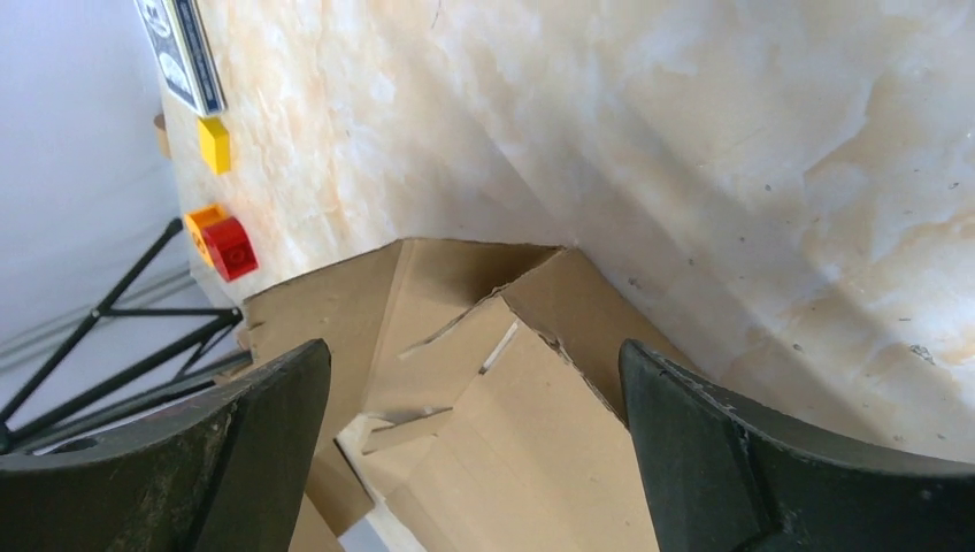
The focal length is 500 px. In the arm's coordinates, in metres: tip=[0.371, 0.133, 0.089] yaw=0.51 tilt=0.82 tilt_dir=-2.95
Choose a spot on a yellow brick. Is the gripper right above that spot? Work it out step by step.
Yellow brick: pixel (214, 138)
Going straight down, the gripper lands at: (541, 301)
Error right in the picture ≈ -0.351 m
Error up in the picture ≈ -0.044 m (measured in the arm's xy plane; from this camera angle, the point appears above the landing spot)
Picture right, in the arm's axes = (cos(yaw), sin(yaw)) = (cos(0.51), sin(0.51)) = (0.873, 0.488)
Picture up, in the arm's axes = (-sin(yaw), cos(yaw)) = (-0.488, 0.873)
Move = error right × picture right + error up × picture up = -0.351 × (0.873, 0.488) + (-0.044) × (-0.488, 0.873) = (-0.285, -0.210) m
New position = tip + move = (0.371, 0.133) + (-0.285, -0.210) = (0.086, -0.077) m
Distance to move = √((-0.285)² + (-0.210)²) = 0.354 m
Lined up (within 0.02 m)? 0.354 ≥ 0.02, so no
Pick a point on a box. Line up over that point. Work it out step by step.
Box: pixel (478, 457)
Going straight down, the gripper lands at: (541, 301)
Error right in the picture ≈ -0.070 m
Error up in the picture ≈ -0.203 m
Picture right, in the arm's axes = (cos(yaw), sin(yaw)) = (cos(0.51), sin(0.51)) = (0.873, 0.488)
Picture up, in the arm's axes = (-sin(yaw), cos(yaw)) = (-0.488, 0.873)
Move = error right × picture right + error up × picture up = -0.070 × (0.873, 0.488) + (-0.203) × (-0.488, 0.873) = (0.038, -0.211) m
New position = tip + move = (0.371, 0.133) + (0.038, -0.211) = (0.409, -0.078) m
Distance to move = √(0.038² + (-0.211)²) = 0.214 m
Lined up already (within 0.02 m)? 0.214 ≥ 0.02, so no
